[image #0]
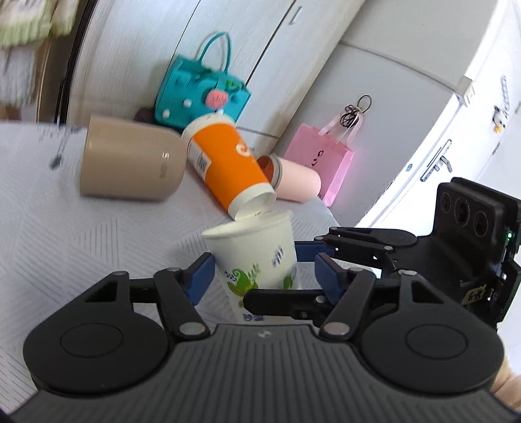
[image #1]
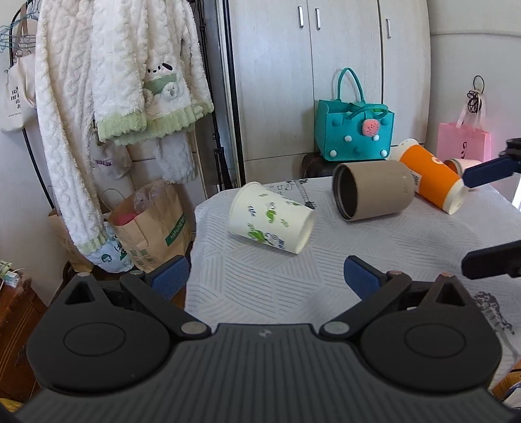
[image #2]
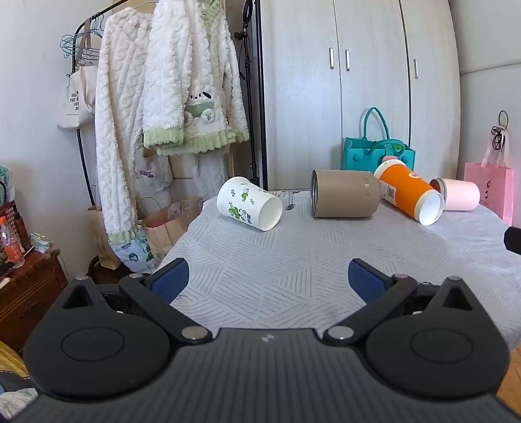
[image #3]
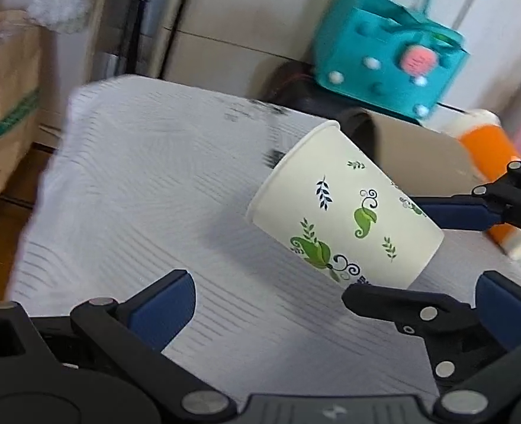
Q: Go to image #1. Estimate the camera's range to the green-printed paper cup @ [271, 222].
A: 25.3 cm
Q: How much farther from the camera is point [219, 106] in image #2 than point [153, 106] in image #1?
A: 21.6 cm
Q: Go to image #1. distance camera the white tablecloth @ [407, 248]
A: 25.9 cm
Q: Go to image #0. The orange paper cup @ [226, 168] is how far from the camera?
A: 28.1 cm
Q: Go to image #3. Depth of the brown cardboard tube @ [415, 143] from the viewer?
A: 29.3 cm
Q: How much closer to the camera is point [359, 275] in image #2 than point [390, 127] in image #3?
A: 17.4 cm
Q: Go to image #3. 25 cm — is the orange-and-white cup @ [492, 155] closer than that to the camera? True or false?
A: false
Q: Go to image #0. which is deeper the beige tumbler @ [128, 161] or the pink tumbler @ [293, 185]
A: the pink tumbler
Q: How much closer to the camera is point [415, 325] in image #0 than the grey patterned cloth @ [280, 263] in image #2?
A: 23.2 cm
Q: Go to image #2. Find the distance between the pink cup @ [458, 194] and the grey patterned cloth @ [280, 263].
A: 37.3 cm
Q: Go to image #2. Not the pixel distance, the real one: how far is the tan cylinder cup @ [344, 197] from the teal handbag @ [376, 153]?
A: 61.7 cm
